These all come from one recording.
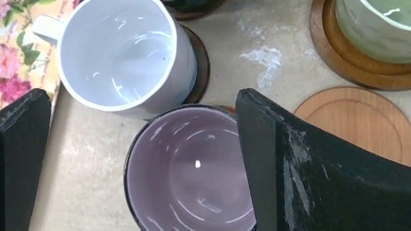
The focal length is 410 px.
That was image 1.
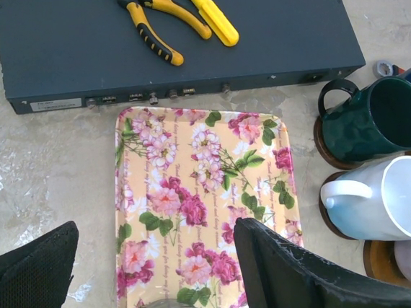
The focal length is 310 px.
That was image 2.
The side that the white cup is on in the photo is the right.
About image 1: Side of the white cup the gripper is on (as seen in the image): right
